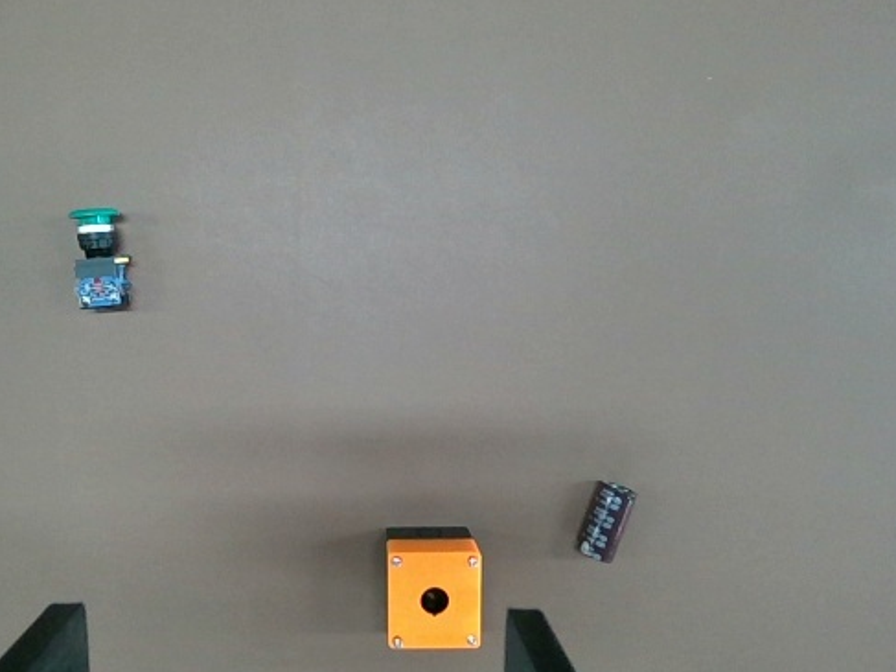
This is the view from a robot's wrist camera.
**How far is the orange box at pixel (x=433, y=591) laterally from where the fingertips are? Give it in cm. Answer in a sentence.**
The lateral move that lines the hand up with the orange box at pixel (x=433, y=591) is 8.0 centimeters right.

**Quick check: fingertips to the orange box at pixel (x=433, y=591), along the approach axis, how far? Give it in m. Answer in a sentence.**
Looking down the gripper's axis, the fingertips are behind the orange box at pixel (x=433, y=591) by 0.385 meters.

